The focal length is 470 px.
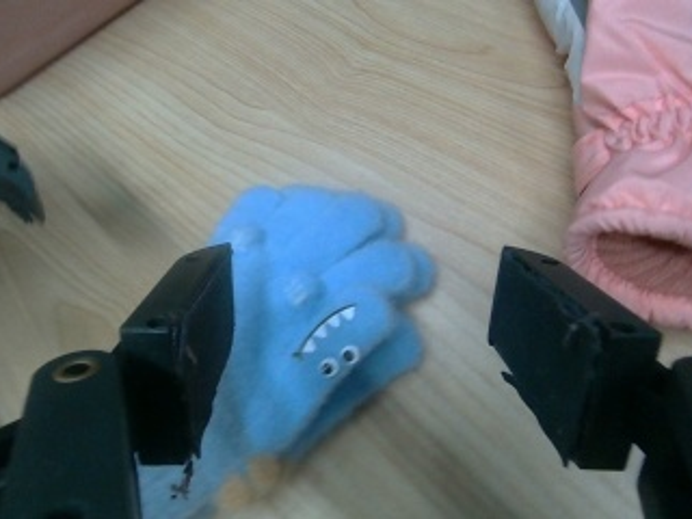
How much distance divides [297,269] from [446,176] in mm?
75

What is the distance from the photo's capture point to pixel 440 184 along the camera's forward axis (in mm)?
194

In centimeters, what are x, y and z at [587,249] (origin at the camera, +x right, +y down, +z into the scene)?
(7.0, -0.3, 14.2)

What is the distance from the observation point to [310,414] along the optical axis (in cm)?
14.5

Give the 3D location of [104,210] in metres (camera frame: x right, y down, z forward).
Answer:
(-0.110, -0.022, 0.208)

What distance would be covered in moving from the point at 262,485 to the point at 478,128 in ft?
0.540

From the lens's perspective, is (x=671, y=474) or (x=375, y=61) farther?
(x=375, y=61)

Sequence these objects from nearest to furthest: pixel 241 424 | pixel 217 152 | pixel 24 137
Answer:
pixel 241 424 → pixel 217 152 → pixel 24 137

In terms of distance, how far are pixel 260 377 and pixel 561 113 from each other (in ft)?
0.546

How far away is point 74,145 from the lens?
23.1cm

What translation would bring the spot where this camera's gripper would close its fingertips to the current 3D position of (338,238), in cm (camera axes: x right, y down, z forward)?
(-0.5, -1.6, 6.3)

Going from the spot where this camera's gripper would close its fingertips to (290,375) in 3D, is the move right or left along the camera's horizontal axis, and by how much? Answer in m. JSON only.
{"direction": "left", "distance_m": 0.019}

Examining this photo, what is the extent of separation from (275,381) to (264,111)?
0.139m

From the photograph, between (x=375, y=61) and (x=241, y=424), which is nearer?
(x=241, y=424)

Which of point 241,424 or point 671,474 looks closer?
point 671,474

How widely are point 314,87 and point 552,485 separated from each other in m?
0.193

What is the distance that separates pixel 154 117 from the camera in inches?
9.27

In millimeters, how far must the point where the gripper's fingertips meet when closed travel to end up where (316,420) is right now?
54

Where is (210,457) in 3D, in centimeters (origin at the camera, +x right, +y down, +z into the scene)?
(-4.0, 5.9, 13.6)

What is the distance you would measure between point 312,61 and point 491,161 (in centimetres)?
10.9

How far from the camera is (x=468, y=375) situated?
0.155m

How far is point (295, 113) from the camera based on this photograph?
0.225 metres

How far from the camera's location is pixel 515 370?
95 mm

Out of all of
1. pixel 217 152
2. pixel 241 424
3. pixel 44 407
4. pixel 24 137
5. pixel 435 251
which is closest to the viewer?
pixel 44 407

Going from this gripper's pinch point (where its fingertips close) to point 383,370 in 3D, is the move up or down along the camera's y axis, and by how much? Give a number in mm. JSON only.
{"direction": "down", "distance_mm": 27}

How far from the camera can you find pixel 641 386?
2.81 inches

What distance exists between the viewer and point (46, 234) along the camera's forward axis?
0.204 meters
